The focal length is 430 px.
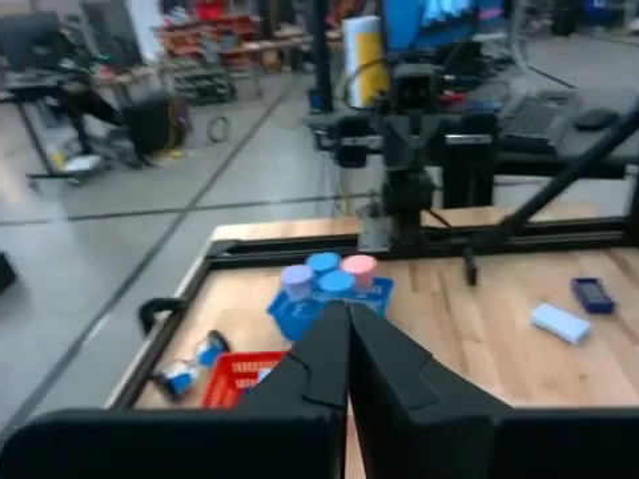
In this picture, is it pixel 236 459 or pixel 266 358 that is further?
pixel 266 358

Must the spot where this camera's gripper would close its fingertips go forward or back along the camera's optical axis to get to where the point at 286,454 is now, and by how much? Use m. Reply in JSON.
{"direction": "back", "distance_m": 0.075}

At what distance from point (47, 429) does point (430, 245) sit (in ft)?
2.435

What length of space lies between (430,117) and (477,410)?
0.581 metres

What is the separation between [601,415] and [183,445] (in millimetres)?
34

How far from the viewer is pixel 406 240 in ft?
2.389

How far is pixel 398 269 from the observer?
759 mm

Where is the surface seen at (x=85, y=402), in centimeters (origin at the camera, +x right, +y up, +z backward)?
(-89.7, -62.6, -160.5)

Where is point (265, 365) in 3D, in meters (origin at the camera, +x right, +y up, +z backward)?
(-0.068, -0.156, -0.532)

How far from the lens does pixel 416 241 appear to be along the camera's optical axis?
0.732m

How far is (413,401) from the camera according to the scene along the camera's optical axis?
6.1 centimetres

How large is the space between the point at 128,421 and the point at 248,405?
26 millimetres

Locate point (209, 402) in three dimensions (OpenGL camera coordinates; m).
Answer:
(-0.129, -0.191, -0.497)

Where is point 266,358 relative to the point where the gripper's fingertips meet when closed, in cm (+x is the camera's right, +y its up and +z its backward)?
(-7.2, -12.7, -41.8)

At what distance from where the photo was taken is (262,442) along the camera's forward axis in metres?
0.035

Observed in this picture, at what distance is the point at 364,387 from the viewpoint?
83mm

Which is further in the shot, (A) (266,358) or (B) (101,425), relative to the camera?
(A) (266,358)

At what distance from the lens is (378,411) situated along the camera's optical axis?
0.244ft

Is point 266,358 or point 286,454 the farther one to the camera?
point 266,358

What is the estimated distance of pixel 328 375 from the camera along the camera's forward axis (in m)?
0.067

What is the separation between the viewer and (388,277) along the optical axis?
73.2 cm

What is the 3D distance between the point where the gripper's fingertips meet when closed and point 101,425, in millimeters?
80
